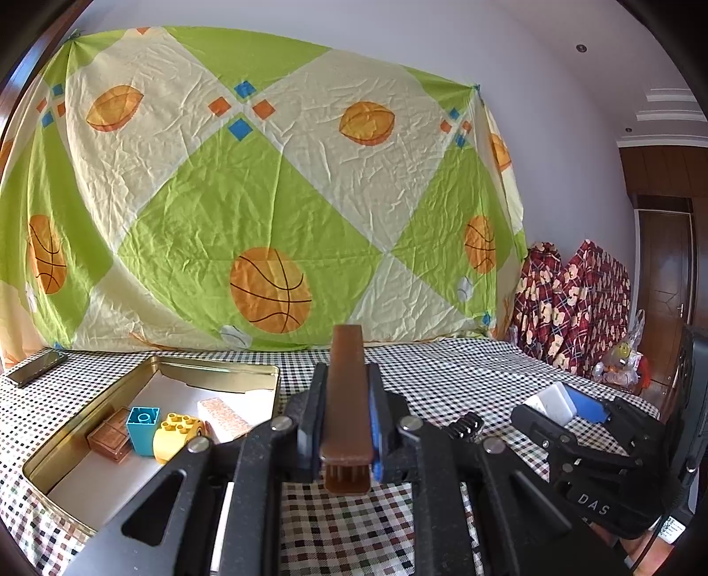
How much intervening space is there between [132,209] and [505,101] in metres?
1.15

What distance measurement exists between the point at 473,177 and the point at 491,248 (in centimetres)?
20.7

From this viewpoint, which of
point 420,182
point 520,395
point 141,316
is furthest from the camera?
point 420,182

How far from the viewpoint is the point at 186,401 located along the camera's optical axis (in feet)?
0.96

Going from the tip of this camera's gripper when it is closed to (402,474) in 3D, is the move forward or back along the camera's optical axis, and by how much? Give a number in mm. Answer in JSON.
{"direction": "back", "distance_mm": 66}

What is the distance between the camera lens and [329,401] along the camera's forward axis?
9.5 cm

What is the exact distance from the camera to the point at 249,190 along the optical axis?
0.43 metres

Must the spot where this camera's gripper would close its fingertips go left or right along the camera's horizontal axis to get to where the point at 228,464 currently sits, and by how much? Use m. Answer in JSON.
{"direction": "left", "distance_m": 0.035}

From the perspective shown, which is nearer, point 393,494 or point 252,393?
point 393,494

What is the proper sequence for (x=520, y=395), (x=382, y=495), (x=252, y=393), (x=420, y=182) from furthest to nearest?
(x=420, y=182) > (x=520, y=395) > (x=252, y=393) > (x=382, y=495)

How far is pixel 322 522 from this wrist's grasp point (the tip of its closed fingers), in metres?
0.14

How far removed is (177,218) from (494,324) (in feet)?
2.68

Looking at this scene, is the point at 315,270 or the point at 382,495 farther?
the point at 315,270

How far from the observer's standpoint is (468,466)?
62mm

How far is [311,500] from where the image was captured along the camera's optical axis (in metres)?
0.18

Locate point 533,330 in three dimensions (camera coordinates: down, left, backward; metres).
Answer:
(0.087, -0.600, -0.712)

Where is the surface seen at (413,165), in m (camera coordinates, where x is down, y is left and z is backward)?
(-0.321, -0.157, -0.559)

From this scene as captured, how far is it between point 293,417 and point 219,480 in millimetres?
33

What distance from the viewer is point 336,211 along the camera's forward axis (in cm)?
50.7

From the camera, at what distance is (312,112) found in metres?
0.45

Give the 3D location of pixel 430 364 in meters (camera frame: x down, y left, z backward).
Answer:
(0.123, -0.168, -0.510)

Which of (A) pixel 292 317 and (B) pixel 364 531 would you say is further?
(A) pixel 292 317

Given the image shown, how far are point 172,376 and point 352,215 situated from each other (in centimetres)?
43.4

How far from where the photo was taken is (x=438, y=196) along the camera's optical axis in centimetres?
59.6

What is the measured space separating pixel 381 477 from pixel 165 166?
53.6 centimetres

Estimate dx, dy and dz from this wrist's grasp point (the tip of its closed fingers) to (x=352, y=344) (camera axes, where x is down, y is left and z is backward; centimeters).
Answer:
(-1.5, -0.3, -0.1)

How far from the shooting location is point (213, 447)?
2.63 inches
